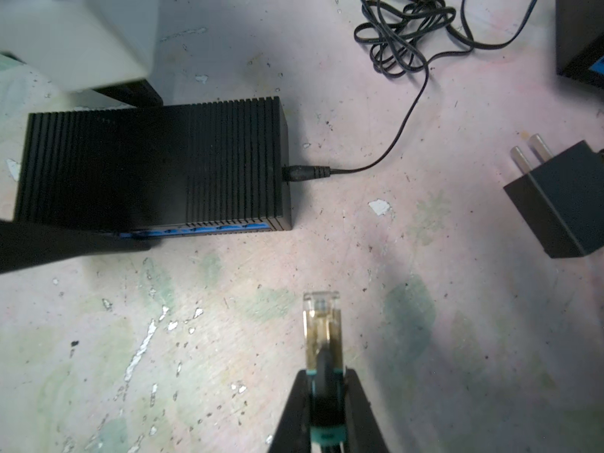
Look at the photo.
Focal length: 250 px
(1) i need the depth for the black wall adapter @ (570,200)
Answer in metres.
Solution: Looks like 0.121 metres.
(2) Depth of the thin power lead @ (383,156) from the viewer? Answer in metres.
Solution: I'd estimate 0.162 metres.
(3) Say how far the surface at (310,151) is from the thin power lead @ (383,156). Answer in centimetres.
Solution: It comes to 4.8 centimetres.
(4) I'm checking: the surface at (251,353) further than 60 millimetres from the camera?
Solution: yep
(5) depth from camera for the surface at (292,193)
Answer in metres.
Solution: Estimated at 0.164 metres.
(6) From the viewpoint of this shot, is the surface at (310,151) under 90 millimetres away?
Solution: nope
